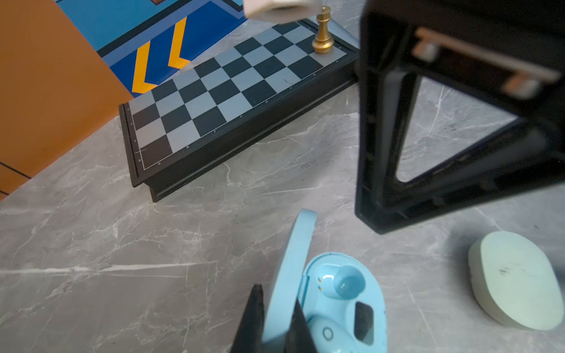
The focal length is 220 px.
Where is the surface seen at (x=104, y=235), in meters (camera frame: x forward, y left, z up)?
(0.250, 0.211, -0.065)

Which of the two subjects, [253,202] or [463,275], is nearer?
[463,275]

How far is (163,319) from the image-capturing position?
19.8 centimetres

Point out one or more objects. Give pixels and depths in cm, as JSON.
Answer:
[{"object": "raised lid", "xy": [293, 267], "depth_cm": 7.8}]

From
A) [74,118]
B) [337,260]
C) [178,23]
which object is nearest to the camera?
[337,260]

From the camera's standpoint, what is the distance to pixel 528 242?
168mm

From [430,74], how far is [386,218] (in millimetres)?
54

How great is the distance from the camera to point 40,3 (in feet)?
0.870

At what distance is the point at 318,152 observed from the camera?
26.4 centimetres

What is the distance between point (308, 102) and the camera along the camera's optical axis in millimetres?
296

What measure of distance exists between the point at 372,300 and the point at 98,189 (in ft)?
1.141

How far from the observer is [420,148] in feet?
0.809

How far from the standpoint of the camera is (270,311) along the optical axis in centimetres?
7.1

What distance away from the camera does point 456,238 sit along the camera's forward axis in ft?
0.651

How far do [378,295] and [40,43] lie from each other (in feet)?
1.550

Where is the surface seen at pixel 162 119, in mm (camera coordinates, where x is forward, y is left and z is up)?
(282, 160, 71)

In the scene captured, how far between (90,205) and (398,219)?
0.352 meters

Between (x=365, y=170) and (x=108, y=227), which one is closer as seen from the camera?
(x=365, y=170)
